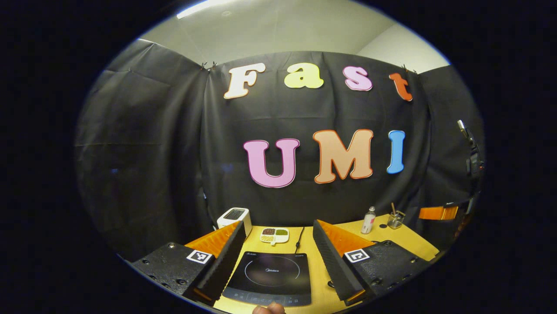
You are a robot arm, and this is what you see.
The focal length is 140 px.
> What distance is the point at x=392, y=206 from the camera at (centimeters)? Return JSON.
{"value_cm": 56.9}
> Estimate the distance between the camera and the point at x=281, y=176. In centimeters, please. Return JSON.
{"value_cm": 74.2}
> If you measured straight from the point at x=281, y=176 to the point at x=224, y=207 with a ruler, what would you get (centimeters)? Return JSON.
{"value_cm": 45.5}
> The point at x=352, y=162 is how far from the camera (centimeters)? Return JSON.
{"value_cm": 67.1}
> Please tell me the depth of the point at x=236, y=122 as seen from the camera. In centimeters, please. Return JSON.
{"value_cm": 76.1}
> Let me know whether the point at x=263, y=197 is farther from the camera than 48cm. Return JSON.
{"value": true}
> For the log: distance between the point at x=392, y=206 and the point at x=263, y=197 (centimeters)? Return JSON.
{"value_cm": 79.3}
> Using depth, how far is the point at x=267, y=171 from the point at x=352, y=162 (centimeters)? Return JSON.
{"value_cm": 46.6}
